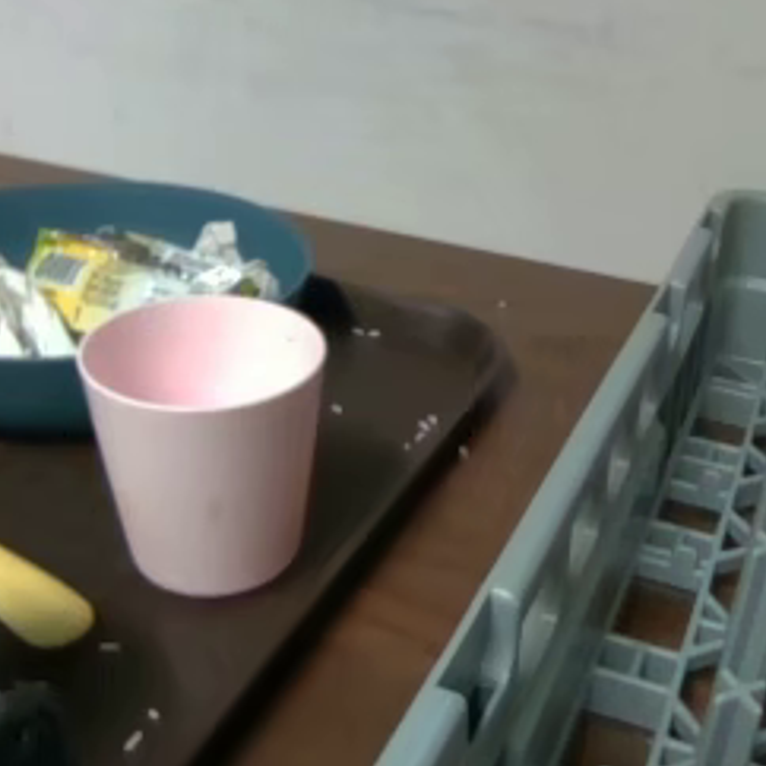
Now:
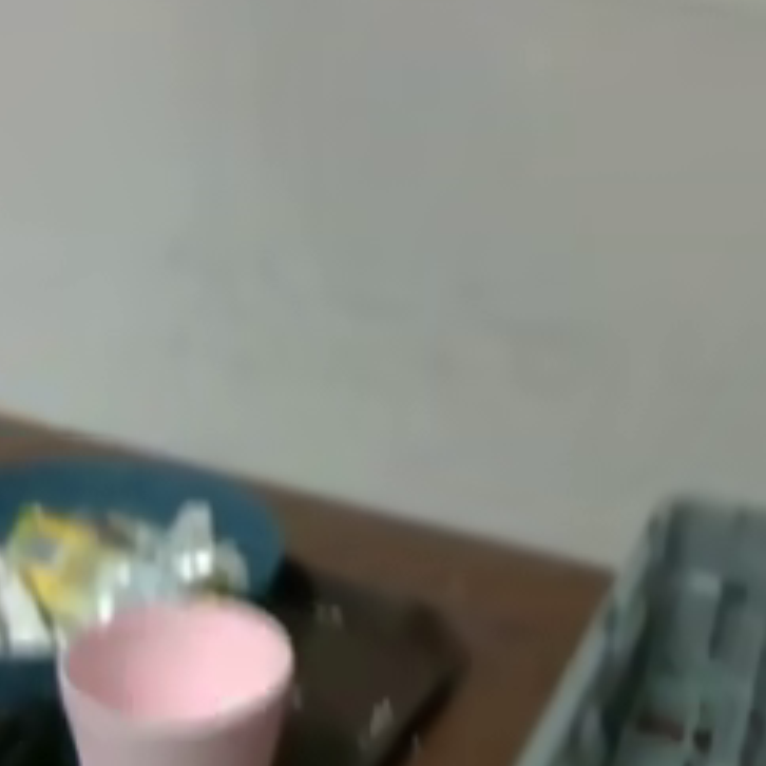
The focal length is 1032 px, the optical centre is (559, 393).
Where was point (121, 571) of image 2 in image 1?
[145, 286]
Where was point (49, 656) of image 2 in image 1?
[71, 358]
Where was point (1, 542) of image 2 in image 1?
[20, 264]
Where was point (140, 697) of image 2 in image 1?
[164, 387]
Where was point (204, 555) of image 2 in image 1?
[231, 271]
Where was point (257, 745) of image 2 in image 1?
[294, 436]
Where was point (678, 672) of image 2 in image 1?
[736, 377]
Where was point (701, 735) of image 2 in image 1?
[761, 437]
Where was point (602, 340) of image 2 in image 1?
[647, 31]
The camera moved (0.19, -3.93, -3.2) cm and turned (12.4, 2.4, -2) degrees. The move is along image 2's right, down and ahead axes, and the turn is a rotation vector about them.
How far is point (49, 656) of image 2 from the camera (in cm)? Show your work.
Match in image 1: (71, 358)
Lens distortion: small
Without the rotation = (71, 358) rotated by (-12.4, -2.4, 2) degrees = (7, 567)
Shift in y = 567 - 656 = -89 px
Pixels from centre = 567 - 393 = 174 px
Depth = (focal length × move down - pixels from centre × move ahead) / shift = (1032 × (-3.93) - 174 × (-3.2)) / (-89) = (-4055.76 - (-556.8)) / (-89) = -3498.96 / (-89) = 39.3 cm
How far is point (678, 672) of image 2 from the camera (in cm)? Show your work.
Match in image 1: (736, 377)
Lens distortion: small
Without the rotation = (736, 377) rotated by (-12.4, -2.4, 2) degrees = (691, 608)
Shift in y = 608 - 672 = -64 px
Pixels from centre = 608 - 393 = 215 px
Depth = (focal length × move down - pixels from centre × move ahead) / shift = (1032 × (-3.93) - 215 × (-3.2)) / (-64) = (-4055.76 - (-688)) / (-64) = -3367.76 / (-64) = 52.6 cm
